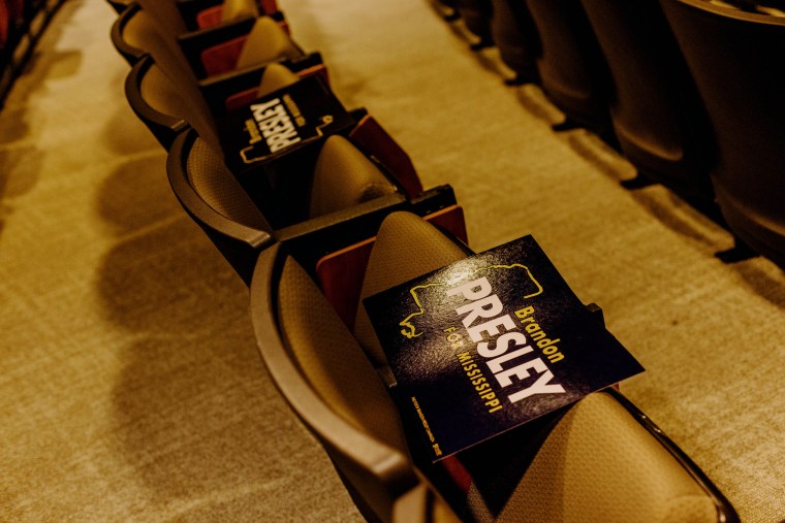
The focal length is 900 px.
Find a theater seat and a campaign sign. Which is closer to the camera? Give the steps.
Theater seat: at (255, 222), depth: about 186.0 cm
Campaign sign: at (492, 346), depth: about 151.0 cm
Depths: 151.0 < 186.0
Closer to the camera: campaign sign
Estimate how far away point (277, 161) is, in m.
2.178
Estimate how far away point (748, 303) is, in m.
2.377
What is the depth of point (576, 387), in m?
1.420
